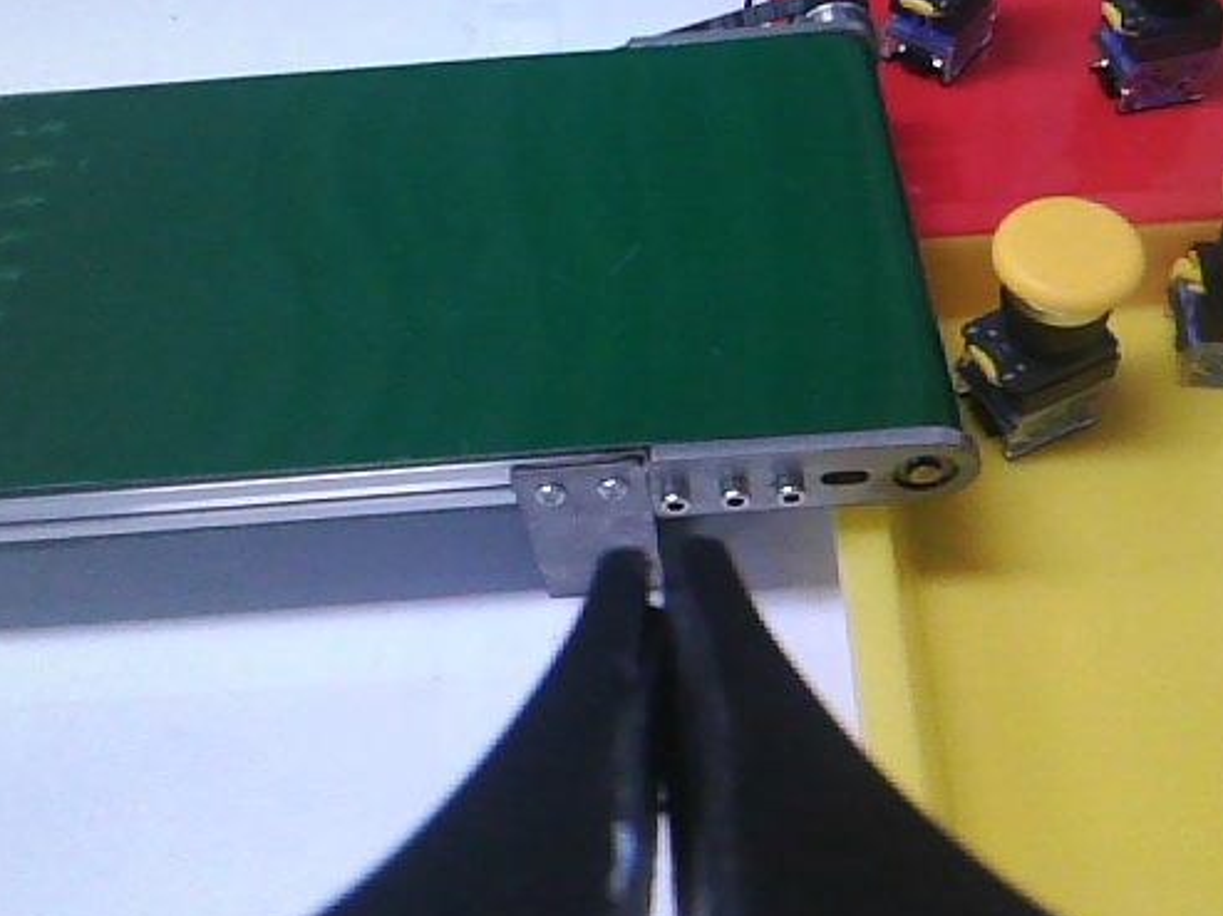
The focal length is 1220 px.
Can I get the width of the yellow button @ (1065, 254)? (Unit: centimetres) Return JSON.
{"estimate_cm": 3.6}
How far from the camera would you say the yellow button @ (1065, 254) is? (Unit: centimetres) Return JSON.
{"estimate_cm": 31.4}
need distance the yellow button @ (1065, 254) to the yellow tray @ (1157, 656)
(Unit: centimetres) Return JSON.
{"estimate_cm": 11.0}
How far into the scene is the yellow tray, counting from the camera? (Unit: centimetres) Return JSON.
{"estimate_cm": 32.5}
